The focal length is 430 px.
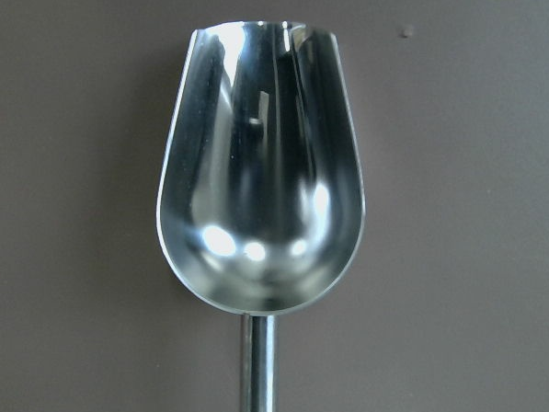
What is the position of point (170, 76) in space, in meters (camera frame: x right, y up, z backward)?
(-0.058, 0.072, -0.236)

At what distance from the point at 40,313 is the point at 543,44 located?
325 millimetres

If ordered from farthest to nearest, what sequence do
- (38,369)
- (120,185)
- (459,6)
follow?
1. (38,369)
2. (120,185)
3. (459,6)

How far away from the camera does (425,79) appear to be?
0.227 m

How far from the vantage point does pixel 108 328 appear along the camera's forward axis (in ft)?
0.857

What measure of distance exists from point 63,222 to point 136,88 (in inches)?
3.54

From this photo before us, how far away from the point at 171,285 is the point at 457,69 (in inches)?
7.94

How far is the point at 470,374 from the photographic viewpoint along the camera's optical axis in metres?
0.250

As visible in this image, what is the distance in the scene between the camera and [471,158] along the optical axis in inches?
9.12

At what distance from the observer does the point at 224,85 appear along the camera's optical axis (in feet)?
0.724

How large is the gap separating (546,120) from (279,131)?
0.473 ft

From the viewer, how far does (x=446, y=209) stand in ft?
0.777

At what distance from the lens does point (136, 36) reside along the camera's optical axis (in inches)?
9.22

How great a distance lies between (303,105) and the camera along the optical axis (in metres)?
0.220

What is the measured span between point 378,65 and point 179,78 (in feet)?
0.357

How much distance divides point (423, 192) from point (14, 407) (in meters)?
0.287

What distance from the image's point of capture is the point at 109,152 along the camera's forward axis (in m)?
0.245

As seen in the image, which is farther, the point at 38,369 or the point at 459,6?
the point at 38,369

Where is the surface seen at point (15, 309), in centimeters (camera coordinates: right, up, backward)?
(-15.9, -6.4, -26.4)

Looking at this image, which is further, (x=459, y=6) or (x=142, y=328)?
(x=142, y=328)

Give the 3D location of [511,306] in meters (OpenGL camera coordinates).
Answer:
(0.136, -0.058, -0.242)

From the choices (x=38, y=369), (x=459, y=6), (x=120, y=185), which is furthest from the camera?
(x=38, y=369)

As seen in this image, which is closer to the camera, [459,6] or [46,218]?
[459,6]
